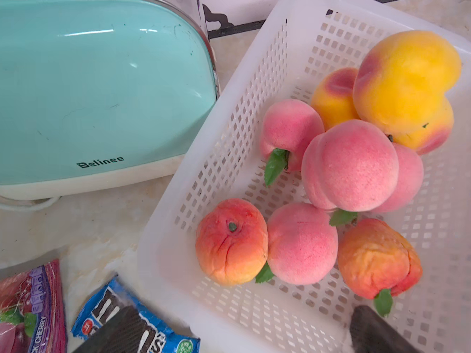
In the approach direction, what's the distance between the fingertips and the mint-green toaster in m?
approximately 0.101 metres
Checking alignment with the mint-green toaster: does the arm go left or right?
left
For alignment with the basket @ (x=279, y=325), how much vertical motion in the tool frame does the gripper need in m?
down 0.101 metres
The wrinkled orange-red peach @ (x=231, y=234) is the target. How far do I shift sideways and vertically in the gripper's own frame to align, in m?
left 0.009 metres, then down 0.034 metres
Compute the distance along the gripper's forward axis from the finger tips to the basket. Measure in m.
approximately 0.068 metres
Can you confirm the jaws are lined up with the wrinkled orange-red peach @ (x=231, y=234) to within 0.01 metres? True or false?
false
